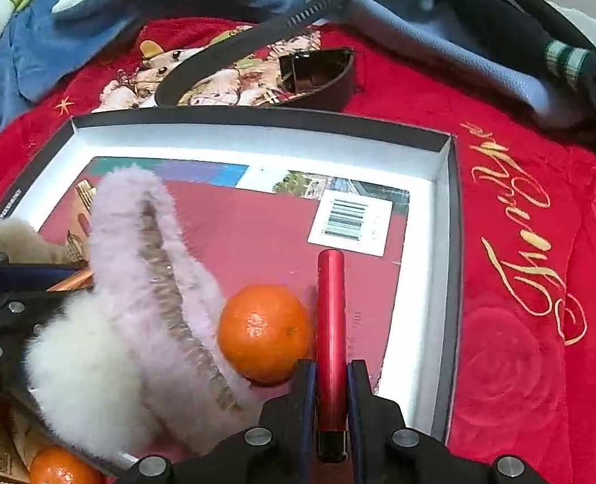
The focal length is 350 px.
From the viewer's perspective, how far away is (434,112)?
242 mm

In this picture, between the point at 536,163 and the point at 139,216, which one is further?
the point at 536,163

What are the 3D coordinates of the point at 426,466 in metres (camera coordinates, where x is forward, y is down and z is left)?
(0.059, 0.049, -0.028)

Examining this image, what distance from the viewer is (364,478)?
0.203 ft

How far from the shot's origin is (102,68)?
1.160 ft

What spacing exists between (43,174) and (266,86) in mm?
207

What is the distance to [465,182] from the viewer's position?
19.0 centimetres

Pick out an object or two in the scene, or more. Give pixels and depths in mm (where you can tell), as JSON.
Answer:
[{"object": "red tube", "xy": [330, 331], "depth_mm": 117}, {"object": "box", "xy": [444, 242]}]

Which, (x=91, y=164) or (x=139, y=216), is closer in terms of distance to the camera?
(x=139, y=216)

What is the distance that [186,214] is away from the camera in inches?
7.62

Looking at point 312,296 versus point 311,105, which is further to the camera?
point 311,105

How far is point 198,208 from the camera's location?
0.195 m

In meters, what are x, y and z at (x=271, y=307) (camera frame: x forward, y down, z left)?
(0.118, 0.023, 0.010)

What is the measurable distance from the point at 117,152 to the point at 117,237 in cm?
18.6

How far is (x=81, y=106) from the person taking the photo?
1.039ft

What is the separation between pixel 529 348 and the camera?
0.413 ft

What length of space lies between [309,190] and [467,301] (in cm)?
10.4

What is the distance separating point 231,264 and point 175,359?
76mm
